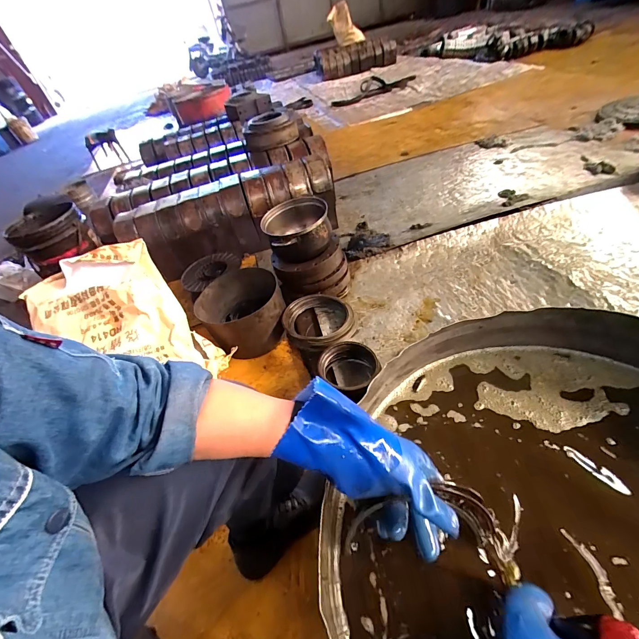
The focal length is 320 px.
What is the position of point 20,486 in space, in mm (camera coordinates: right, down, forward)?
(-181, 100, 196)

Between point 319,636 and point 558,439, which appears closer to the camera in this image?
point 558,439

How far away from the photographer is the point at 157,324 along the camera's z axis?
2.701ft

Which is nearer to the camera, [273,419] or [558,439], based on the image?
[273,419]

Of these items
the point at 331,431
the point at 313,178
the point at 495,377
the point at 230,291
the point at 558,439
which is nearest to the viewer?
the point at 331,431

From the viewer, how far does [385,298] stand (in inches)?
41.45

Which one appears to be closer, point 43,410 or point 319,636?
point 43,410

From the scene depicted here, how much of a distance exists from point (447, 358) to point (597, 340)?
21.3 centimetres

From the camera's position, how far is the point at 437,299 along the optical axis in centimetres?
102.6

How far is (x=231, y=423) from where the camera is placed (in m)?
0.323

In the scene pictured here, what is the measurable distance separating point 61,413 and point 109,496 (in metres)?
0.159

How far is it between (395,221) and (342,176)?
25.61 inches

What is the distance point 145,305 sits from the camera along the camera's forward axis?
80.9 centimetres

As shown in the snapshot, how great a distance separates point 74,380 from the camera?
242 mm

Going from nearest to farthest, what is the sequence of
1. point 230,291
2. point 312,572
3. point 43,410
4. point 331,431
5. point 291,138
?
point 43,410 → point 331,431 → point 312,572 → point 230,291 → point 291,138

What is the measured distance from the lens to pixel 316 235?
967mm

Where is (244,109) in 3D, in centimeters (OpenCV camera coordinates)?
(-52.5, -146.8, 226.5)

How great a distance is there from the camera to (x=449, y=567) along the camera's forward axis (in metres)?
0.360

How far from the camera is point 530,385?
492 millimetres

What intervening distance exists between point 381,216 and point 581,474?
1.218 meters

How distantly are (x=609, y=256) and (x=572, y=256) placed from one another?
5.25 inches

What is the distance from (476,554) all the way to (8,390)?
18.17 inches

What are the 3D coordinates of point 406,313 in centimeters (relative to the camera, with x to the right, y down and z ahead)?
(26.8, -1.8, 99.9)
